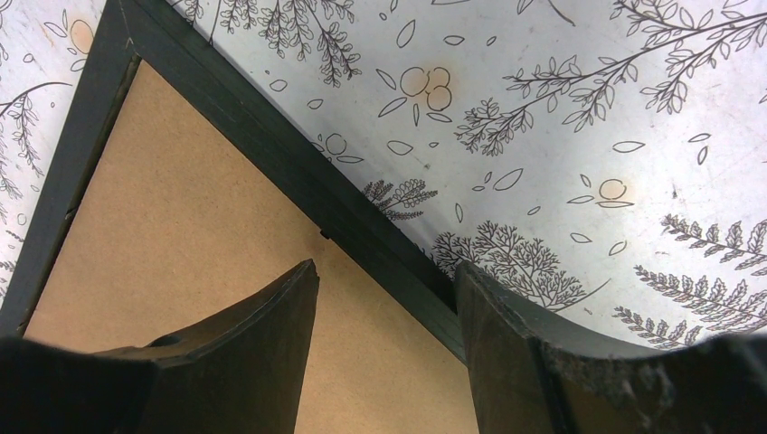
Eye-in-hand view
the brown backing board at (187, 232) left or right of hand: left
fingertip plane to the brown backing board at (187, 232): 0.028 m
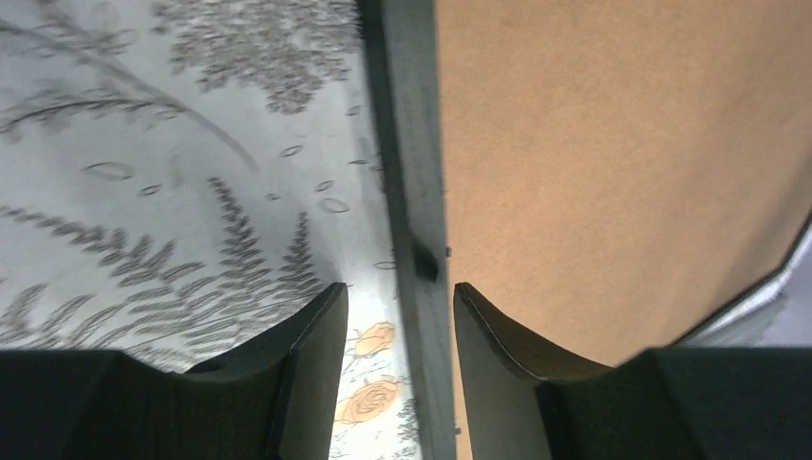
the patterned cloth at (192, 203) left or right of hand: left
